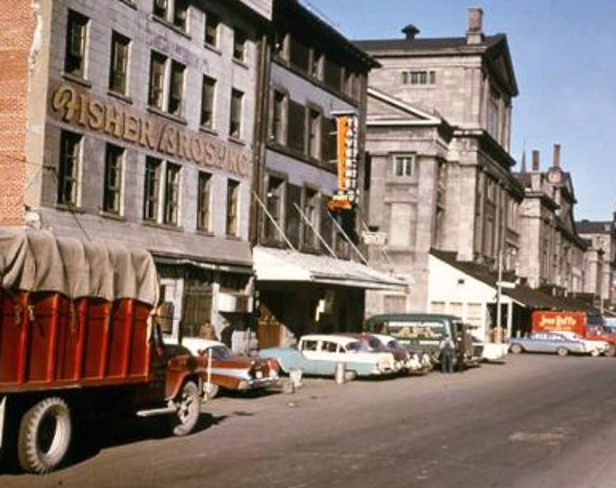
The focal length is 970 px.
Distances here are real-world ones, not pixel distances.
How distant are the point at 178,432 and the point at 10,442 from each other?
4.50m

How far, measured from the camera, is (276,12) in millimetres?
36699

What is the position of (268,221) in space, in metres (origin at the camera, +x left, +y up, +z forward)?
(1.46, 0.86, 37.09)

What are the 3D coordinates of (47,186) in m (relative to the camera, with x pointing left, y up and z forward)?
(6.34, 1.45, 24.89)

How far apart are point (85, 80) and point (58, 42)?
1.43 m

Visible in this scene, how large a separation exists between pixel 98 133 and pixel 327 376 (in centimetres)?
1097

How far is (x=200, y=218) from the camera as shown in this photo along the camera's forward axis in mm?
32703

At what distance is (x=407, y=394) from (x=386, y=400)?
7.96 ft

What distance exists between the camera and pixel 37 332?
1324cm

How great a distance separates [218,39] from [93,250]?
66.0ft

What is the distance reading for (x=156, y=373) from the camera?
16.6m

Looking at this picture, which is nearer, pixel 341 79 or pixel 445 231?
pixel 341 79

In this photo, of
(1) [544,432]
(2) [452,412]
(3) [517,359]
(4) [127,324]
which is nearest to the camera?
(4) [127,324]

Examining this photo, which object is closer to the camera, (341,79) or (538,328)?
(341,79)

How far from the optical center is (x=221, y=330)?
32.8m

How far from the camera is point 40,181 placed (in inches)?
968

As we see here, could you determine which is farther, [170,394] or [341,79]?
[341,79]

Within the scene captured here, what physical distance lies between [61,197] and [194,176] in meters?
6.82

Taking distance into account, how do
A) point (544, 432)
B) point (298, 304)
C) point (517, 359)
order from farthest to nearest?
point (517, 359) → point (298, 304) → point (544, 432)

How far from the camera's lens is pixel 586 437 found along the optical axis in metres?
18.0

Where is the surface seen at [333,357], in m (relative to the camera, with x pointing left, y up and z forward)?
(-0.86, -3.64, 31.62)

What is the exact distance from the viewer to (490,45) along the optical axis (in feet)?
209

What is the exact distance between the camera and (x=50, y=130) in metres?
24.9
